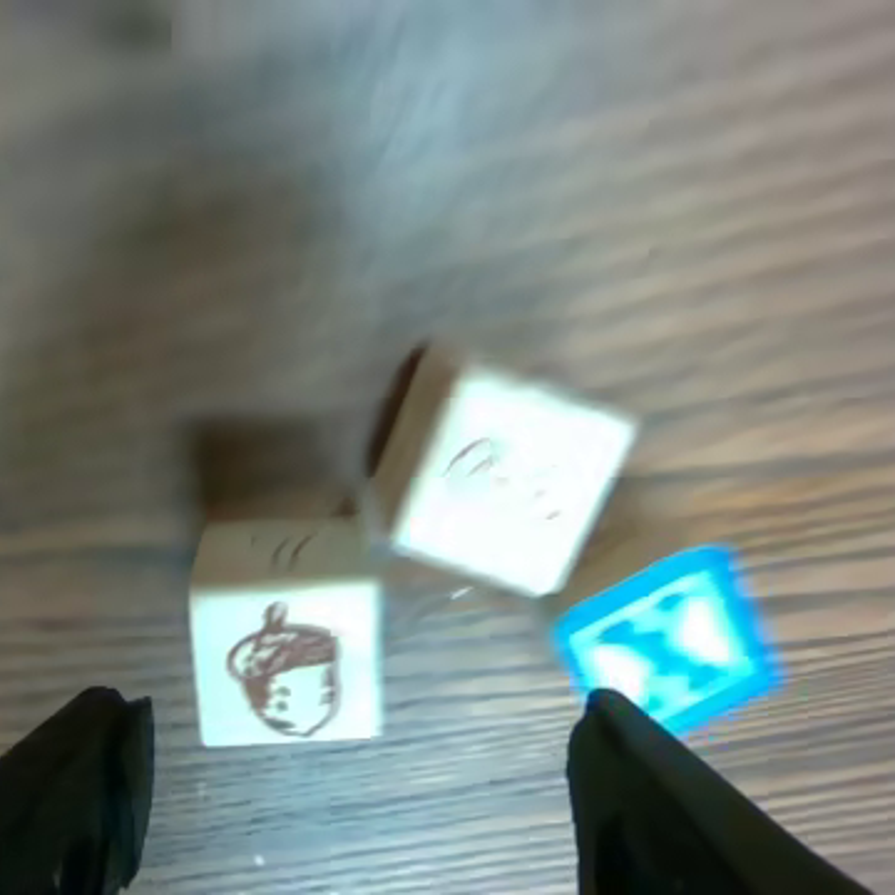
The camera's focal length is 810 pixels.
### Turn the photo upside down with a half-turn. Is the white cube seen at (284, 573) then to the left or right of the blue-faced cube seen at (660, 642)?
right

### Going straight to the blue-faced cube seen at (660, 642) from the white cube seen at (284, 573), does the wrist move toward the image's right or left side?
right

